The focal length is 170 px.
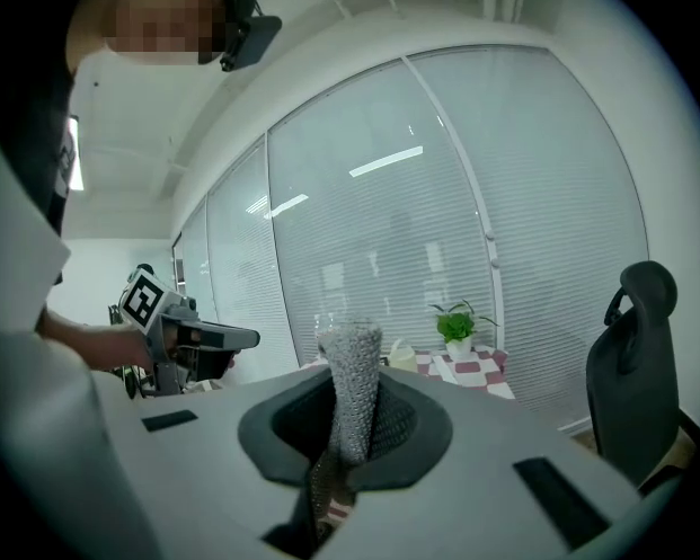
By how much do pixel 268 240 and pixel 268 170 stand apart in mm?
517

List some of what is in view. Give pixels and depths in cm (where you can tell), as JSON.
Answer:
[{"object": "cream drink container", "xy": [402, 355], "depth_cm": 35.3}, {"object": "grey mesh cloth", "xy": [355, 416]}]

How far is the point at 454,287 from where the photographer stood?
64.3cm

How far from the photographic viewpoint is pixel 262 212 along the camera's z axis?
1.071m

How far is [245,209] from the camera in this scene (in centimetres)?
115.9

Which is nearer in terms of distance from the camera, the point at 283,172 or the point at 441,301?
the point at 441,301

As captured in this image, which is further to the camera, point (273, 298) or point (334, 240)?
point (273, 298)

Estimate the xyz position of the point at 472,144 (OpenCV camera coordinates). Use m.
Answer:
(0.533, -0.591, 0.524)

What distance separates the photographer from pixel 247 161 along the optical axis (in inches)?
45.06

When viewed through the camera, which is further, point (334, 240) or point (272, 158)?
point (272, 158)

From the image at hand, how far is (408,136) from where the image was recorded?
0.643 metres

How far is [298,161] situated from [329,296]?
0.855 m

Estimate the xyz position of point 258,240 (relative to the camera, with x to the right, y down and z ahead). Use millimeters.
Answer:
(-640, -276, 1098)

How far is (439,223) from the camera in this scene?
2.118 ft

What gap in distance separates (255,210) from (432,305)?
1.285 meters

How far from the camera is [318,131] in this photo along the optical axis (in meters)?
0.838

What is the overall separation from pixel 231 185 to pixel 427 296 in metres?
1.778

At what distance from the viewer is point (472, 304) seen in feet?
2.015
